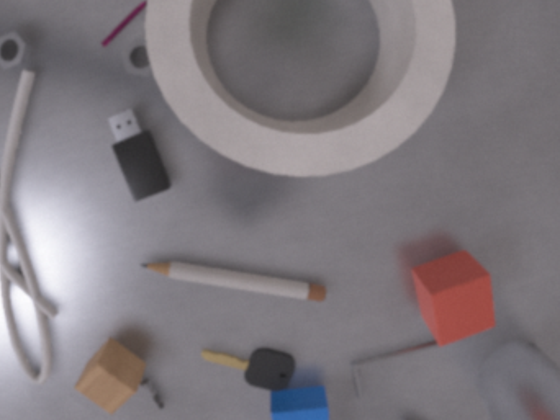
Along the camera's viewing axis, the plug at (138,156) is 19 centimetres out.
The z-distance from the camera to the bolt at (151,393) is 23 centimetres.
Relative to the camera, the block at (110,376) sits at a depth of 20 centimetres.
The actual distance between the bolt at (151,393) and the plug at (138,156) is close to 14 centimetres.
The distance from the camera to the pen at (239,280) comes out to 21 centimetres.
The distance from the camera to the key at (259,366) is 23 centimetres.
